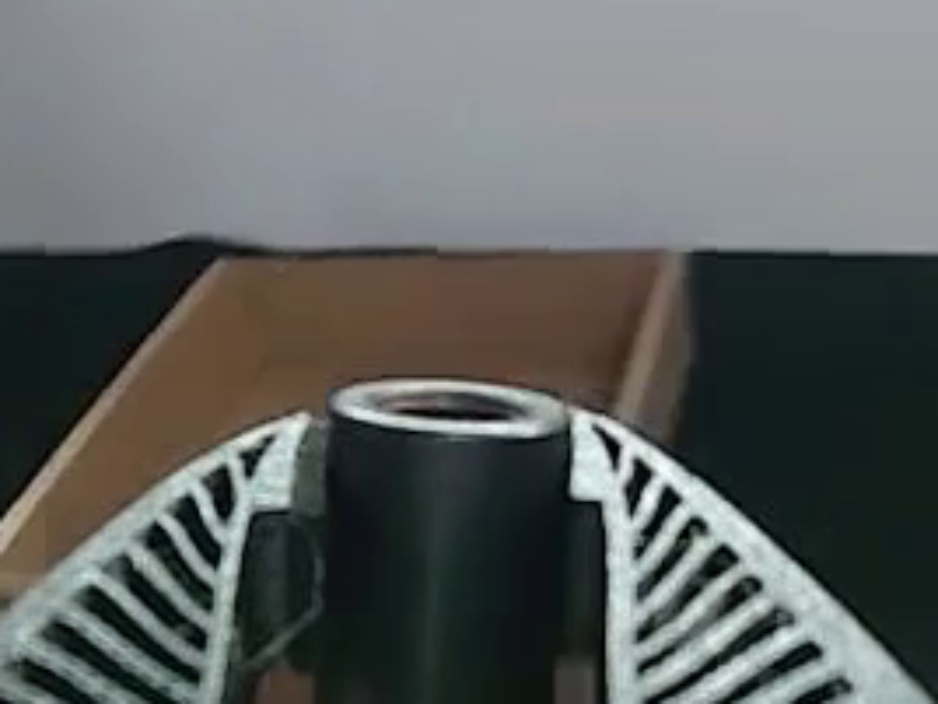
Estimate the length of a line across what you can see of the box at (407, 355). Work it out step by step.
True span ≈ 17.5 cm
Endpoints: (57, 445), (685, 285)
Span in pixels = √((685 - 57)² + (445 - 285)²) = 648 px
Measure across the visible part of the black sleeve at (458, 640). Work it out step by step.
True span ≈ 1.9 cm
Endpoints: (313, 629), (561, 649)
Span in pixels = √((561 - 313)² + (649 - 629)²) = 249 px
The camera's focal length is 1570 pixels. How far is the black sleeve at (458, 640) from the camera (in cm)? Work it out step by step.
Distance = focal length · true span / span in pixels = 1570 · 1.9 / 249 = 12.0 cm
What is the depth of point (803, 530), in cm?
40.1
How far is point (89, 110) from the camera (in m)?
0.575
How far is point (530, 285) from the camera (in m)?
0.472
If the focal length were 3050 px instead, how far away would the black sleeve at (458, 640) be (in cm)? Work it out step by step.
Distance = focal length · true span / span in pixels = 3050 · 1.9 / 249 = 23.3 cm
